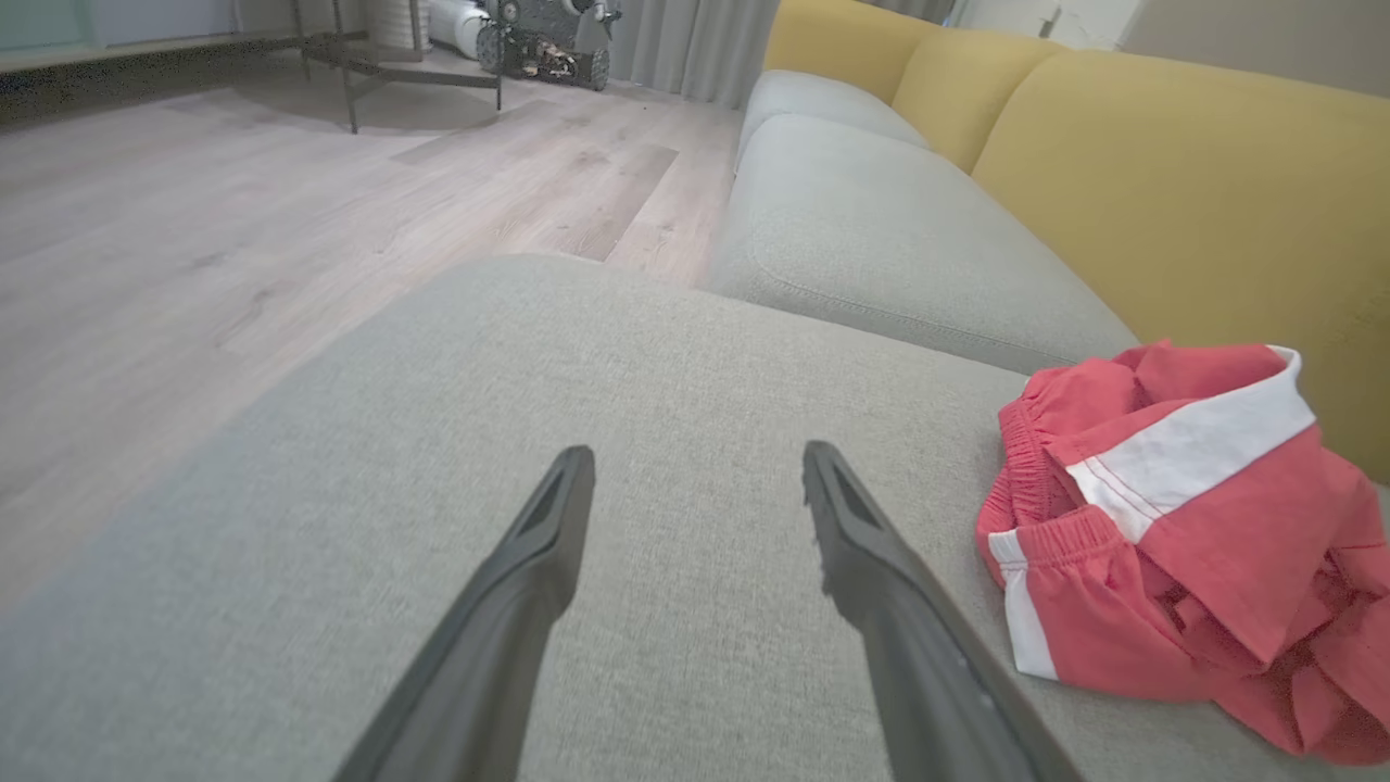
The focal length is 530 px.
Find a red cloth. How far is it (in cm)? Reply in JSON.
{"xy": [1179, 533], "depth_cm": 20.7}
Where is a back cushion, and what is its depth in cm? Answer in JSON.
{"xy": [1195, 175], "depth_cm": 70.9}
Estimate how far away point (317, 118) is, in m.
1.664
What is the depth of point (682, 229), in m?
1.544
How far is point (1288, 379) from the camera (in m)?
0.203
